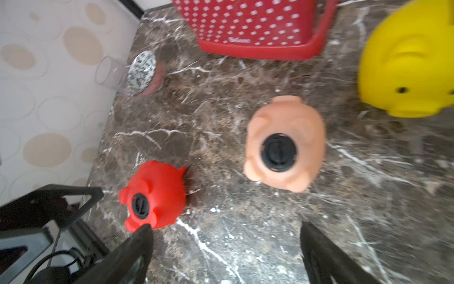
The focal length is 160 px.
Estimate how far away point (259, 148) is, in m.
0.202
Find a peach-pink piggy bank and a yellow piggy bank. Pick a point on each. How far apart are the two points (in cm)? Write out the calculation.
Peach-pink piggy bank: pixel (285, 145), depth: about 19.0 cm
Yellow piggy bank: pixel (405, 68), depth: about 15.6 cm
Offset across the image: about 12.8 cm
Depth offset = 19.0 - 15.6 = 3.4 cm
Straight-line distance = sqrt(offset across the image^2 + depth offset^2) = sqrt(12.8^2 + 3.4^2) = 13.2 cm
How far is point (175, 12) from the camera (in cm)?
50.3
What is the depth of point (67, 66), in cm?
50.6
